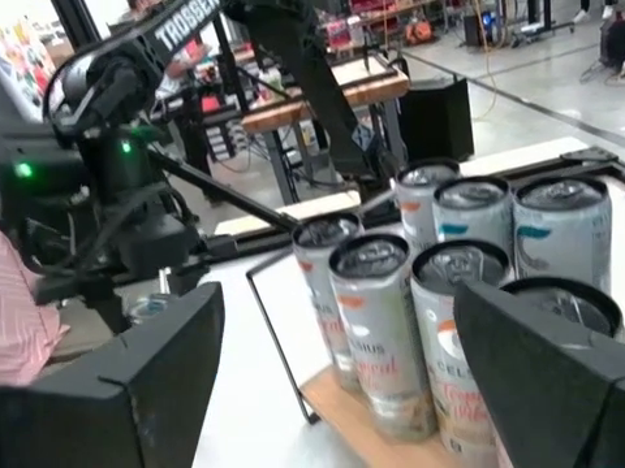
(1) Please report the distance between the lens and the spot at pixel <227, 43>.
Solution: 69.1 inches
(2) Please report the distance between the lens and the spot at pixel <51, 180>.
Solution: 12.2 inches
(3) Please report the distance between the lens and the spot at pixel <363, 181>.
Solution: 27.1 inches
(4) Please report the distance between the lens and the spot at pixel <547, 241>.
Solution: 10.5 inches
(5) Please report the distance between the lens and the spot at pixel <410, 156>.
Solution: 111.1 inches
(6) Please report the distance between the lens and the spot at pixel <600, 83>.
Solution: 132.1 inches
